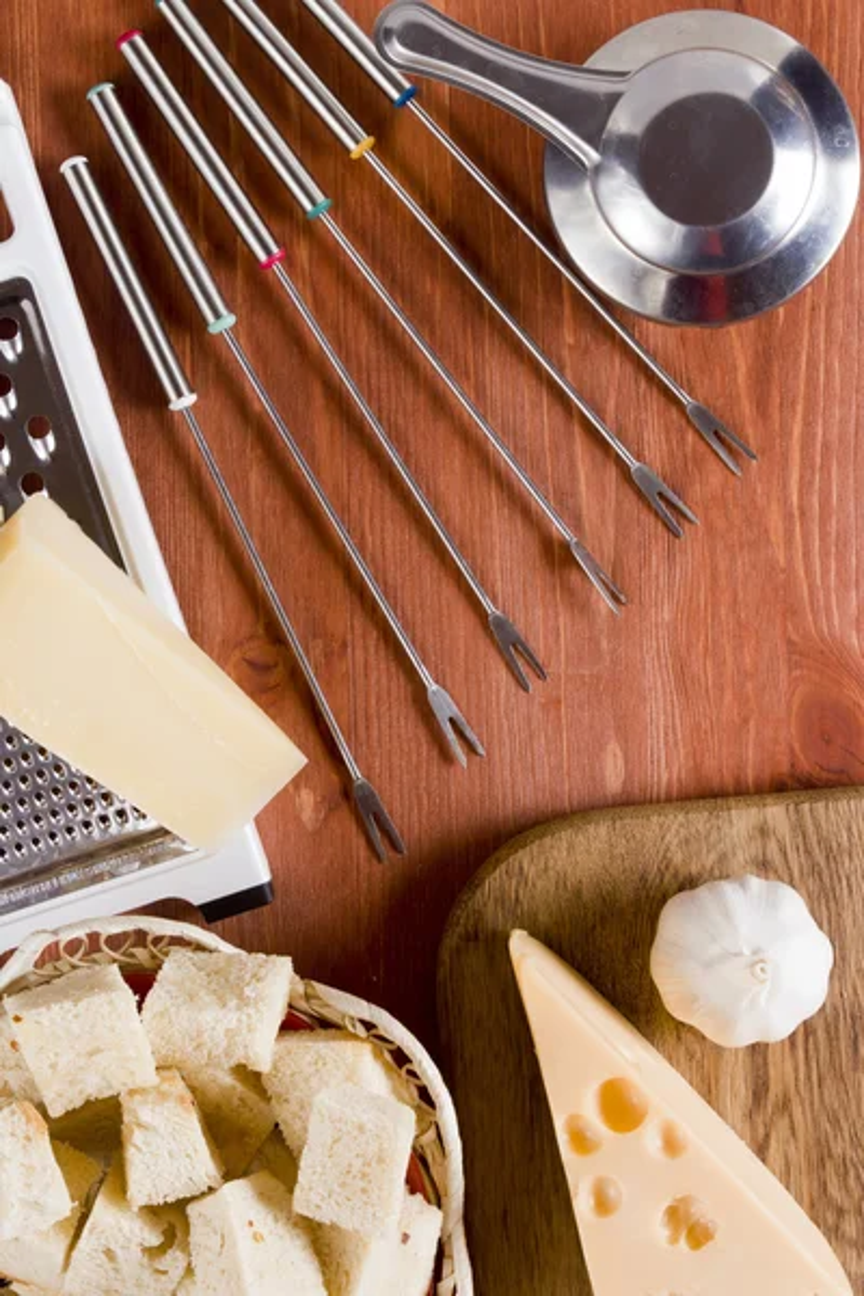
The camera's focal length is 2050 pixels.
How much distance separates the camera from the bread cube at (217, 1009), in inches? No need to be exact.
approximately 23 inches

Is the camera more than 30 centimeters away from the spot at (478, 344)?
yes

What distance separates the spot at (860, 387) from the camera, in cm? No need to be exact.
approximately 66 centimeters

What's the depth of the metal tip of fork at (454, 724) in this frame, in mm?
approximately 658 millimeters

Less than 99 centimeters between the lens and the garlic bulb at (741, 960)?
yes

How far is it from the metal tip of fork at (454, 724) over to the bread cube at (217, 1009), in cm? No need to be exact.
approximately 13 centimeters

